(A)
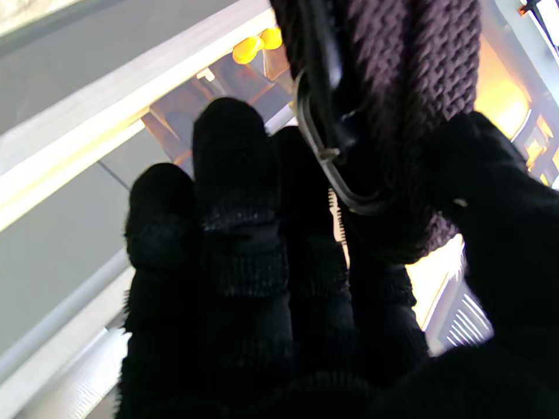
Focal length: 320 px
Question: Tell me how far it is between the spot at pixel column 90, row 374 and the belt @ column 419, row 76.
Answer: 38.2 centimetres

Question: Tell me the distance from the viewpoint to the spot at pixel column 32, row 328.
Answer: 31.6 centimetres

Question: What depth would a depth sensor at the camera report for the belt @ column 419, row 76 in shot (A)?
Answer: 8.1 centimetres

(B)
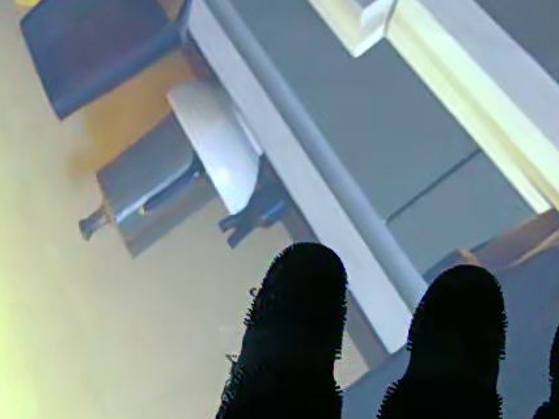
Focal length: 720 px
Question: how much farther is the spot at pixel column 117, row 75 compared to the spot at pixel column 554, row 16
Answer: 18.6 centimetres

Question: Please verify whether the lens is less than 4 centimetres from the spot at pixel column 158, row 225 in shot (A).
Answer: Nope

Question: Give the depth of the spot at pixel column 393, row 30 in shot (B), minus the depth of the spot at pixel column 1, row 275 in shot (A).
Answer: 24.0 centimetres

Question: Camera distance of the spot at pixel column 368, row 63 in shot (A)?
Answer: 8.0 centimetres

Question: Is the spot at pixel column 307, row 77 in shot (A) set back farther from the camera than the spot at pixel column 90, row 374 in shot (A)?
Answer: Nope

